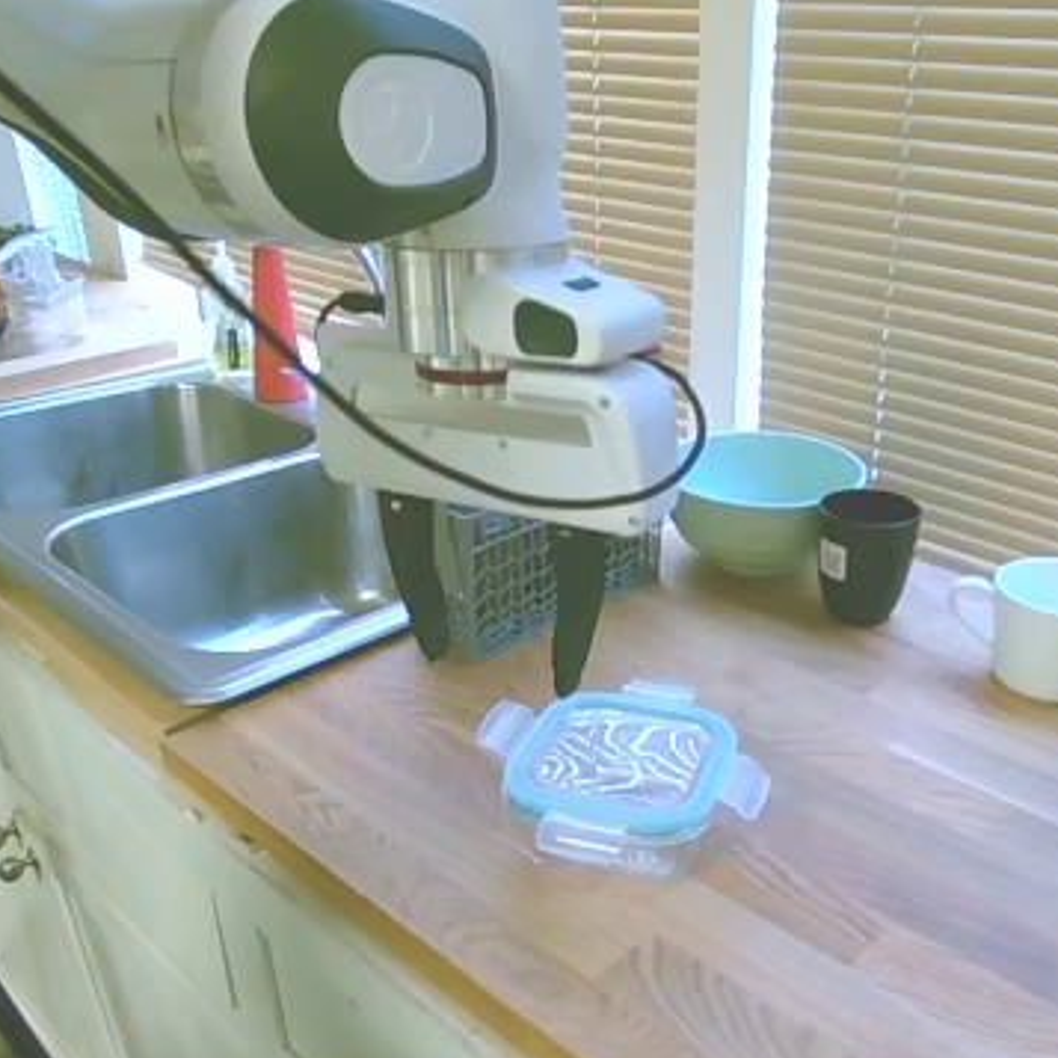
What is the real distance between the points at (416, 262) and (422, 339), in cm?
3.3
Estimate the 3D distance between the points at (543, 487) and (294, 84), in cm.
20.1
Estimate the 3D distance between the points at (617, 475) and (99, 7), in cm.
27.2
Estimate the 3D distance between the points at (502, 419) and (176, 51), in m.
0.20
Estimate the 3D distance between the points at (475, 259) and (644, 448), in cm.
10.7
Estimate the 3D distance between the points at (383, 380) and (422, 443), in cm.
3.5
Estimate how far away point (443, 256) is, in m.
0.49
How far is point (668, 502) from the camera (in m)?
0.53
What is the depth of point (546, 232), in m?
0.50
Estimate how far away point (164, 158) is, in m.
0.43
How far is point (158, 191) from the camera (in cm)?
45.4
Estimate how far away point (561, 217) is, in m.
0.51
